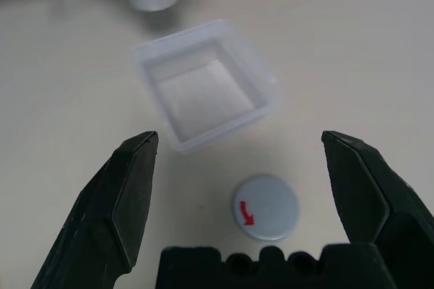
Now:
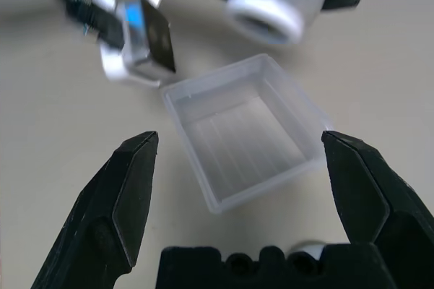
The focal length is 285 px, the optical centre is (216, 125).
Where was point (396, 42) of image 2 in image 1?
[338, 14]
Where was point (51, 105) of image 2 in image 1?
[20, 68]
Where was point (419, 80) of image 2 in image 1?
[354, 46]
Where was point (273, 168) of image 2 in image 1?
[229, 118]
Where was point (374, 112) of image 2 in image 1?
[315, 72]
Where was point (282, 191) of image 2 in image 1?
[237, 135]
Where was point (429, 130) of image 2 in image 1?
[358, 85]
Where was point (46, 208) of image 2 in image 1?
[25, 158]
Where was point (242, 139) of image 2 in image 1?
[203, 95]
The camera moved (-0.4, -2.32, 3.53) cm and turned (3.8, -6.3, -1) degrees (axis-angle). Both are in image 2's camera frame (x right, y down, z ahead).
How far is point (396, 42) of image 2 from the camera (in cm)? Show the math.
Match in image 1: (338, 14)
Lens distortion: small
With the camera's turn undone = (338, 14) rotated by (-3.8, 6.3, 1) degrees = (375, 32)
Shift in x = 375 - 396 = -21 px
Pixels from centre = 375 - 216 = 159 px
Depth = (focal length × move right - pixels from centre × move ahead) / shift = (285 × (-0.4) - 159 × 3.53) / (-21) = (-114 - 561.27) / (-21) = -675.27 / (-21) = 32.2 cm
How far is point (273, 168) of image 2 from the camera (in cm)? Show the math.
Match in image 1: (229, 118)
Lens distortion: small
With the camera's turn undone = (229, 118) rotated by (-3.8, 6.3, 1) degrees = (261, 137)
Shift in y = 137 - 168 = -31 px
Pixels from centre = 137 - 125 = 12 px
Depth = (focal length × move down - pixels from centre × move ahead) / shift = (285 × (-2.32) - 12 × 3.53) / (-31) = (-661.2 - 42.36) / (-31) = -703.56 / (-31) = 22.7 cm
